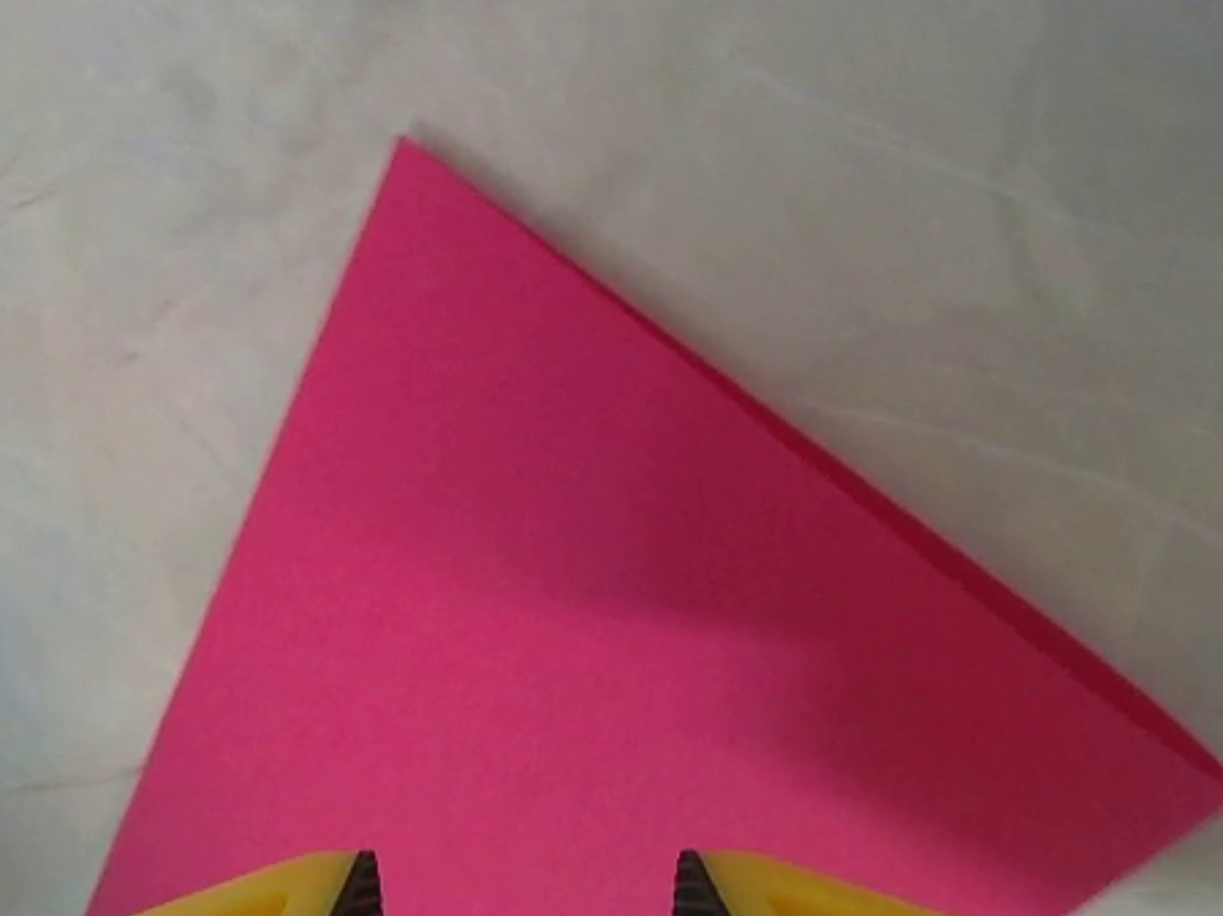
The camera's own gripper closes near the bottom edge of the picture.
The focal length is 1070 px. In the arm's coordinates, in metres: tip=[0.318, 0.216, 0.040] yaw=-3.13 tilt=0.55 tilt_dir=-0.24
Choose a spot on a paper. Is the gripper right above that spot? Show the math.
Paper: pixel (631, 667)
Where the gripper would land: (660, 752)
Offset right in the image ≈ -0.004 m
Offset up in the image ≈ 0.009 m
Image right, in the arm's axes = (cos(yaw), sin(yaw)) = (cos(-3.13), sin(-3.13)) = (-1.000, -0.012)
Image up, in the arm's axes = (-sin(yaw), cos(yaw)) = (0.012, -1.000)
Move = offset right × image right + offset up × image up = -0.004 × (-1.000, -0.012) + 0.009 × (0.012, -1.000) = (0.004, -0.009) m
Target = tip + move = (0.318, 0.216) + (0.004, -0.009) = (0.322, 0.207) m
Distance to move = √(0.004² + (-0.009)²) = 0.010 m
Lined up (within 0.02 m)? 0.010 < 0.02, so yes
